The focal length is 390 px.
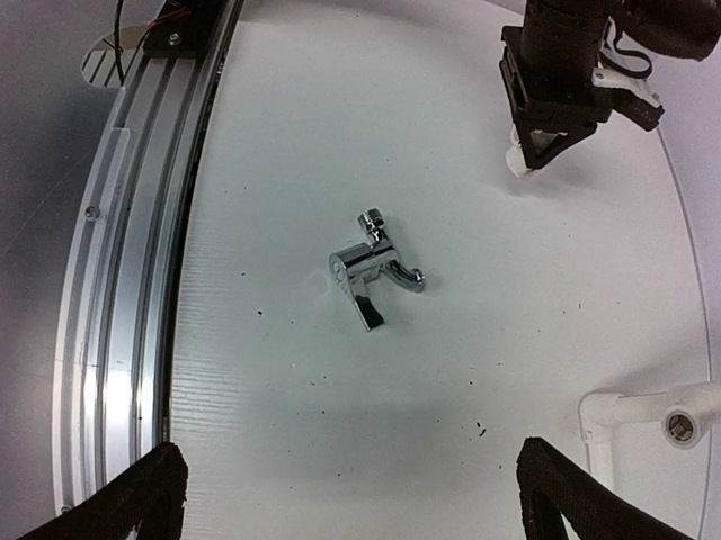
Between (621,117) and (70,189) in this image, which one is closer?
(70,189)

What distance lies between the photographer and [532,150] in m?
0.281

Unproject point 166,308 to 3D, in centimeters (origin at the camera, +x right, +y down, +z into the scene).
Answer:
(-14.2, 2.9, 27.2)

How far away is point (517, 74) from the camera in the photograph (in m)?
0.234

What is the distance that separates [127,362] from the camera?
25.0cm

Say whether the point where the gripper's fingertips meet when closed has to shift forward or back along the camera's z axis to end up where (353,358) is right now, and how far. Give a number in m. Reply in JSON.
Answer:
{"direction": "forward", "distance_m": 0.207}

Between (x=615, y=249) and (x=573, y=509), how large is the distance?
44.7 cm

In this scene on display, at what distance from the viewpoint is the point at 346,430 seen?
28.4 cm

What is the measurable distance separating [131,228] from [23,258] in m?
0.108

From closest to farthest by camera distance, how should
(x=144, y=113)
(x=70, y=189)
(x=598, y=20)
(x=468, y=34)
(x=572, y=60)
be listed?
1. (x=598, y=20)
2. (x=572, y=60)
3. (x=70, y=189)
4. (x=144, y=113)
5. (x=468, y=34)

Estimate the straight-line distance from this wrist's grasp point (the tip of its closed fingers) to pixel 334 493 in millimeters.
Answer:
213

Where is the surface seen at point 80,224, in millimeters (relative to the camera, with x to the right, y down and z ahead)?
(-224, -39, 266)

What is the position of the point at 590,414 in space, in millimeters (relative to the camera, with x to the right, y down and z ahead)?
(232, 140, 311)

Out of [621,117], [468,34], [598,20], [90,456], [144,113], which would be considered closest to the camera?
[598,20]

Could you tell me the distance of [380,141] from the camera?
360mm

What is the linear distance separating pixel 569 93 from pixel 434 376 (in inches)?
9.55

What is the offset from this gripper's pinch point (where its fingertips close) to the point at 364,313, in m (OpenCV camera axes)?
(0.007, -0.020, 0.195)

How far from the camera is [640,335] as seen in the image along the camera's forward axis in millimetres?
381

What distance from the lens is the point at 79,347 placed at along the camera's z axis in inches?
9.56

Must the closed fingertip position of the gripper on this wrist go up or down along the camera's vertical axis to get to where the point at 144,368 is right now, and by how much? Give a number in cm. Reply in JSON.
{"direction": "down", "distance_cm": 2.1}

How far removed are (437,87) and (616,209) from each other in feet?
0.925

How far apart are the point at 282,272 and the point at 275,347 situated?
5.9 cm

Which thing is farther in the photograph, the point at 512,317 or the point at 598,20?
the point at 512,317

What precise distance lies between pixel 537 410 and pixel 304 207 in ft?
0.937

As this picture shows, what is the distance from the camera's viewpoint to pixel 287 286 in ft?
0.997

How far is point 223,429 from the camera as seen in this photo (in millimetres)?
264

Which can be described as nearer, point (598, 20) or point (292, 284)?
point (598, 20)
